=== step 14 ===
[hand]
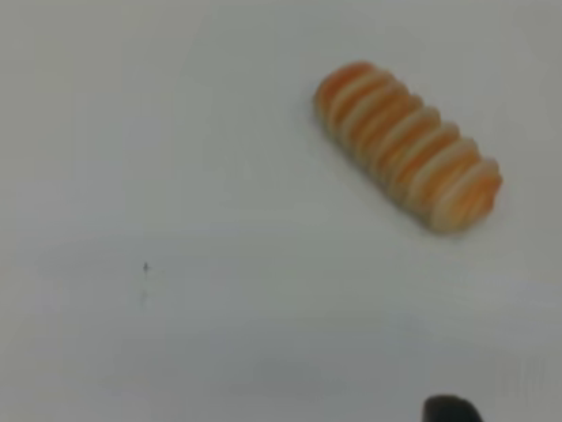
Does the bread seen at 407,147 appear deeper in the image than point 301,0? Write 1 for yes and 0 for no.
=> 0
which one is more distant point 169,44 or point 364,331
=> point 169,44
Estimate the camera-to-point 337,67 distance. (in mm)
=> 622 millimeters
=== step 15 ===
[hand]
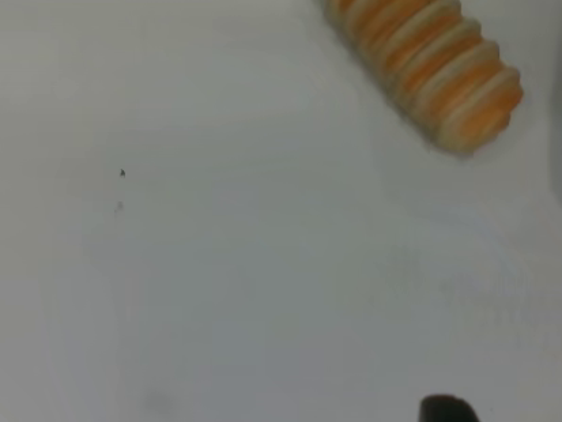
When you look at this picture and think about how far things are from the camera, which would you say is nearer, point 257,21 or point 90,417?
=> point 90,417
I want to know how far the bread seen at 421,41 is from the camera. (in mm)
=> 474 millimeters
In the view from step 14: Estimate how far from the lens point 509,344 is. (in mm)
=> 492 millimeters
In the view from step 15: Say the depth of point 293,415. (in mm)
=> 431 millimeters
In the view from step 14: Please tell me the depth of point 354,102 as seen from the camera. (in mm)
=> 557 millimeters
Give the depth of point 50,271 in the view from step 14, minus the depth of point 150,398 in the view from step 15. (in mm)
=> 90 millimeters
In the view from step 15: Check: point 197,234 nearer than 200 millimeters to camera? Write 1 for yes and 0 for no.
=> 0
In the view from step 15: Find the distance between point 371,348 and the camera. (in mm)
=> 446 millimeters
